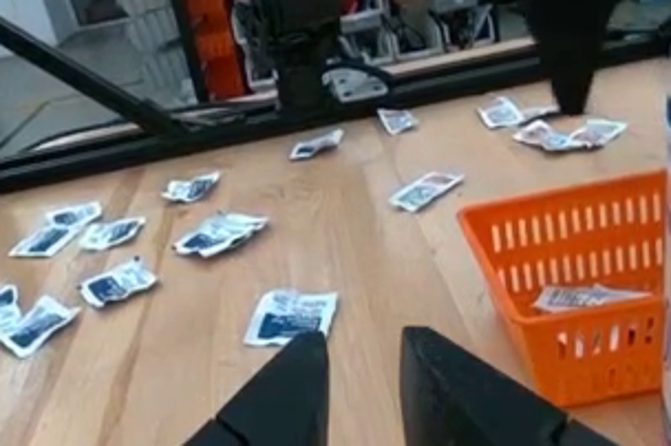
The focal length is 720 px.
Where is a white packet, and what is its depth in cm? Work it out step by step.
Pixel: (294, 314)
Edge pixels: (252, 317), (332, 317)
Size in the image = 332 − 252 = 80 px
Real size ≈ 4.8 cm
Distance = focal length × real size / size in the image = 720 × 4.8 / 80 = 43.2 cm
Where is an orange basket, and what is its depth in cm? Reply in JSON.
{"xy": [574, 237], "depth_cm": 37.5}
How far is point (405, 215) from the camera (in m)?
0.514
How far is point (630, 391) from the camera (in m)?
0.302
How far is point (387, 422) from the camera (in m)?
0.328
